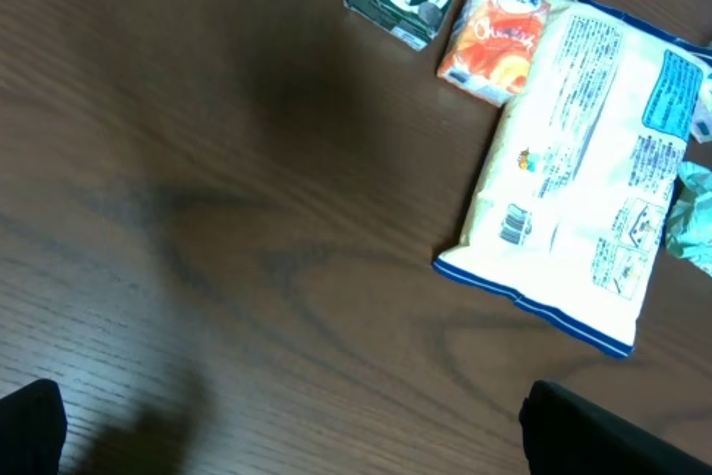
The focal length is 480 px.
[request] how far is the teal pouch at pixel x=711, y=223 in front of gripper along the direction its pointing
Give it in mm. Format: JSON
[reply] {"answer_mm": 229}
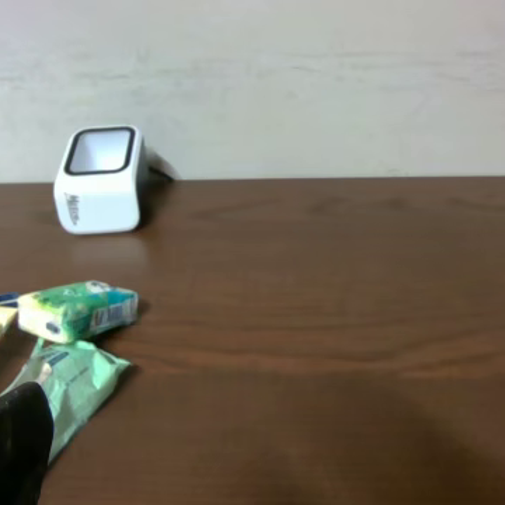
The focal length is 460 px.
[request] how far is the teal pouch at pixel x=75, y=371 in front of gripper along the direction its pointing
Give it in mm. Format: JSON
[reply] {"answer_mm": 157}
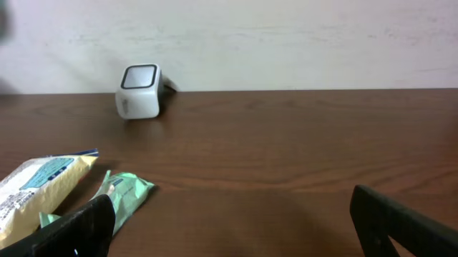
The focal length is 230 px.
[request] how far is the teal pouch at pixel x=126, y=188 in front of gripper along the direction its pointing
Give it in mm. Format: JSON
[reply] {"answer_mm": 157}
